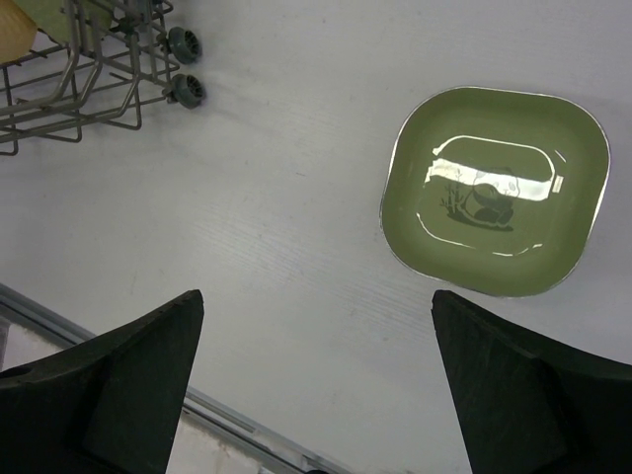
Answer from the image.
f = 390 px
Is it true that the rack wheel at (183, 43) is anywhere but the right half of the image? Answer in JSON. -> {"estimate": "yes"}
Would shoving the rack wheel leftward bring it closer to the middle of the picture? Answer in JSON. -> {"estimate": "no"}
